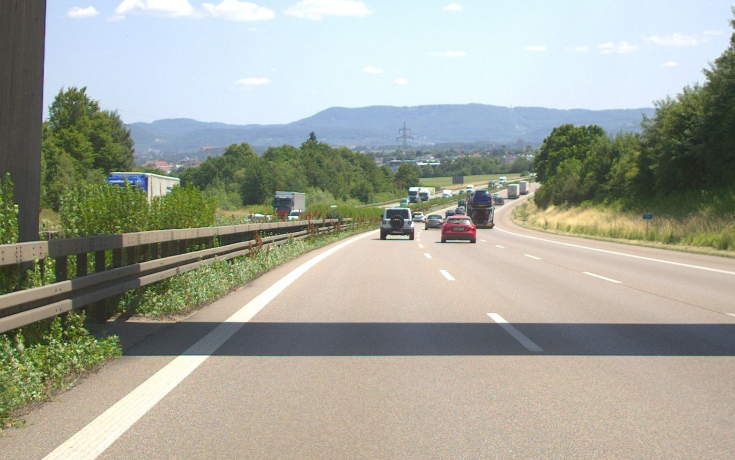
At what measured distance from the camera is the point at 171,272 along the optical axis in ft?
77.6

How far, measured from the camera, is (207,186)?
30.9 meters

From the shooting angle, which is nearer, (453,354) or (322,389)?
(322,389)

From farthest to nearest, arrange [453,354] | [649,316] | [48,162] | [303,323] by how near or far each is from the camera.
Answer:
1. [649,316]
2. [303,323]
3. [48,162]
4. [453,354]

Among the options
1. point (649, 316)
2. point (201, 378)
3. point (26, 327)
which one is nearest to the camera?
point (26, 327)

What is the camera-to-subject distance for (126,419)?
38.6ft

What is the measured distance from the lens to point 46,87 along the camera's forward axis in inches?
789

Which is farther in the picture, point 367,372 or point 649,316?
point 649,316

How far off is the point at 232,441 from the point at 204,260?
17.7 m

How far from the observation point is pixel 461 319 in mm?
23025

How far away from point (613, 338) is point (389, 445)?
31.2 ft

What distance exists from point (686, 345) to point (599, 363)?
8.84 feet

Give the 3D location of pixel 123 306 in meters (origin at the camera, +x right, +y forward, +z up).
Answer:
(-3.32, 21.92, -1.03)

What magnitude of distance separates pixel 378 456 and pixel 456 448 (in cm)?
63

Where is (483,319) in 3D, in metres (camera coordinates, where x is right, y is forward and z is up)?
(1.66, 22.97, -1.27)

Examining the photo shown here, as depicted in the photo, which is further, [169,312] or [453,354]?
[169,312]

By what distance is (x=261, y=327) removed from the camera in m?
20.9

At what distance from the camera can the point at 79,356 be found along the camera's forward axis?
14718 mm

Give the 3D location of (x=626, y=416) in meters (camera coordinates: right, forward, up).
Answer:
(1.97, 12.23, -1.41)

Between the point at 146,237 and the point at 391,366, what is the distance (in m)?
7.28

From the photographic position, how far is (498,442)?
35.6 feet

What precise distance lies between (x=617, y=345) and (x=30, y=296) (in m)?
7.06

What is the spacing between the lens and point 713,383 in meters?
14.7
